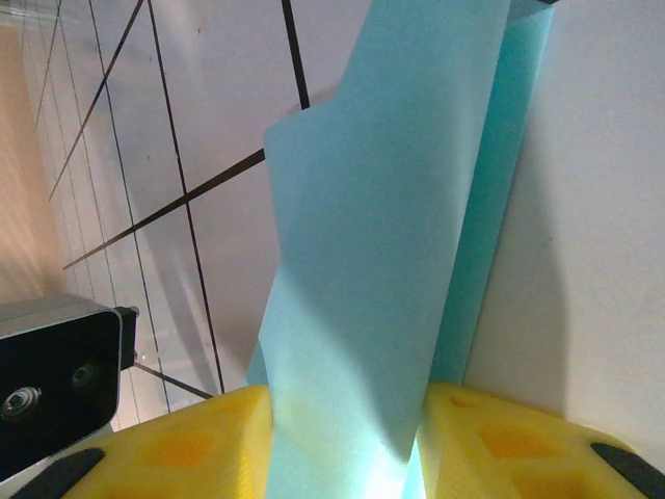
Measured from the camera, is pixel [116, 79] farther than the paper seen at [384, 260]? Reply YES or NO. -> YES
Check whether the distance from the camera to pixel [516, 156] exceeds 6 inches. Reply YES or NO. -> NO
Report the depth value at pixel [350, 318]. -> 9.7 centimeters
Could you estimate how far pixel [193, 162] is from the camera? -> 18.0 centimeters
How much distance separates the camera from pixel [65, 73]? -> 36.0 centimeters
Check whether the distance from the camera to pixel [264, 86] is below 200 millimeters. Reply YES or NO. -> YES
